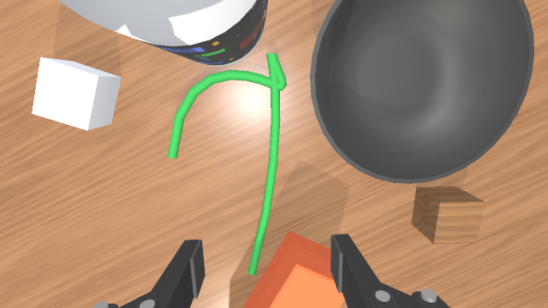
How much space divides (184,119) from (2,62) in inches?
4.98

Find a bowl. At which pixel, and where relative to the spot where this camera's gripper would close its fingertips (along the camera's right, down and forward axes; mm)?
(419, 82), offset (112, -103, 71)

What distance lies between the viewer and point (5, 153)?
20.8 centimetres

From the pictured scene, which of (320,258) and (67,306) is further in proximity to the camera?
(67,306)

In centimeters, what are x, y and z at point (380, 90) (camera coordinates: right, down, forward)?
(7.9, -4.7, 20.9)

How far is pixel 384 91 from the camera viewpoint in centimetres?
21.0

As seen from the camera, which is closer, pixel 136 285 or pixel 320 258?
pixel 320 258

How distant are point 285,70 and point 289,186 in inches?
3.56

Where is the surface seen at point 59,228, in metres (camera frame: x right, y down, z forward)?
(-0.171, 0.059, 0.224)

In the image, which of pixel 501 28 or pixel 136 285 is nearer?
pixel 501 28

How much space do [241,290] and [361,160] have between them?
0.156 m

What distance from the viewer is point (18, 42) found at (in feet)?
0.626

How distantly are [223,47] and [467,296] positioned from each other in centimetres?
30.9

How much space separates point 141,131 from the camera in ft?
0.689

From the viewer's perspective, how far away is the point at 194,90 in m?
0.198

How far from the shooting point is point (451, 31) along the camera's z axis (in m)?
0.197

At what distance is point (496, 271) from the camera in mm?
260

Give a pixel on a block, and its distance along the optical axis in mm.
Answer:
(75, 93), 172 mm

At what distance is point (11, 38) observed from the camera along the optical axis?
190 millimetres
